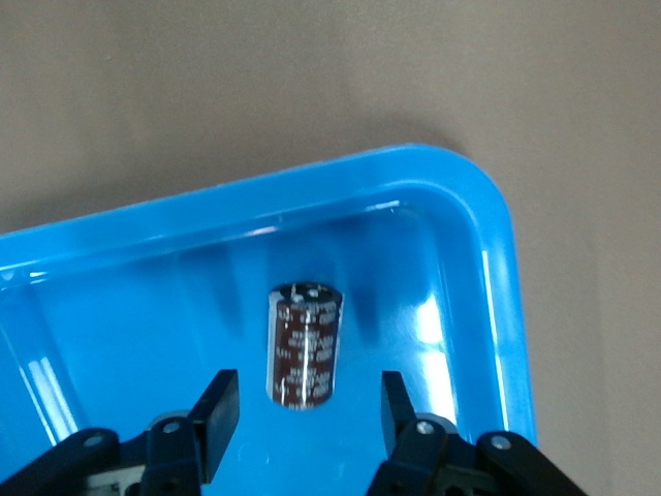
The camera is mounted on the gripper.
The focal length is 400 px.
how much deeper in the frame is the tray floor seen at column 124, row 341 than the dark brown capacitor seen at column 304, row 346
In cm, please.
3.8

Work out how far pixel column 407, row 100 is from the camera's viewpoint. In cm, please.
16.1

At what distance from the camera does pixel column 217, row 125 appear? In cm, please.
16.9

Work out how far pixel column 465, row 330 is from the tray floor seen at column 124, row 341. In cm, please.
16.0

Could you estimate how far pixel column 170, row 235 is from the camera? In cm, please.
14.6

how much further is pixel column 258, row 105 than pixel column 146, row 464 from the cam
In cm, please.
7.4

